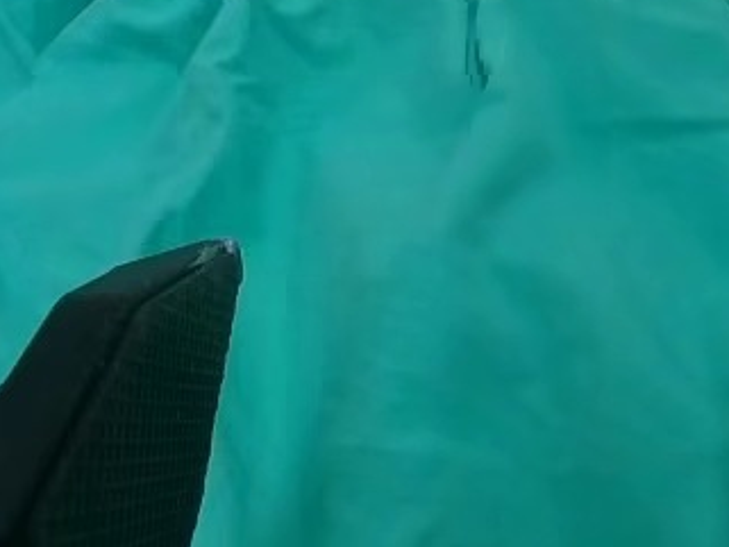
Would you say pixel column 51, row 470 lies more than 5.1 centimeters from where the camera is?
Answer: Yes
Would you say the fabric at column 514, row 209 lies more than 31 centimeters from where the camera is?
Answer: No
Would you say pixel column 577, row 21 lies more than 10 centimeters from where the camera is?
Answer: Yes
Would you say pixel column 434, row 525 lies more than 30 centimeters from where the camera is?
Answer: No
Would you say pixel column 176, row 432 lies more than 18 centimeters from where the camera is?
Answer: No
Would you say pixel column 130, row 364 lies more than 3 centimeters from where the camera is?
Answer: Yes
